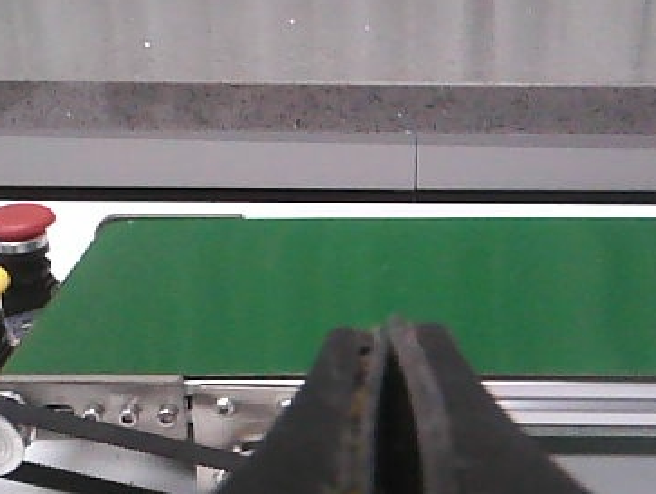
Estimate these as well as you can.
I'd like the distance from the camera to the green conveyor belt at x=524, y=295.
40.4 cm
What's the camera depth reading for pixel x=581, y=142?
65.4 cm
What's the depth of pixel x=143, y=371 in this frame?
35.9 cm
How much farther away does pixel x=74, y=140 sit than pixel x=129, y=263?
23.2 cm
Compute the depth of pixel x=647, y=256 in camera coordinates.
43.6 cm
what depth is pixel x=196, y=433 at
35.8 cm
Determine whether pixel x=384, y=105 is positioned at a distance of less than 100 cm from the camera. Reply YES or NO.
YES
